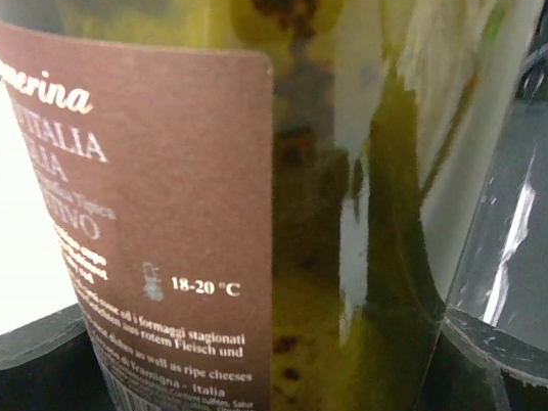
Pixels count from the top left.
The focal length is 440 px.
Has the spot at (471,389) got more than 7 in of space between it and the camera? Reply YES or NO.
NO
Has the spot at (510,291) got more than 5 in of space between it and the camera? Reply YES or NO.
YES
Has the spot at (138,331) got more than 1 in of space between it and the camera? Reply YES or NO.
YES
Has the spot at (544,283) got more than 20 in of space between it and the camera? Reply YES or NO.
NO
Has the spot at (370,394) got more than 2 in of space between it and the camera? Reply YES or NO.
YES
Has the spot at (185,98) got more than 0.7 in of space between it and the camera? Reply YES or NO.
YES
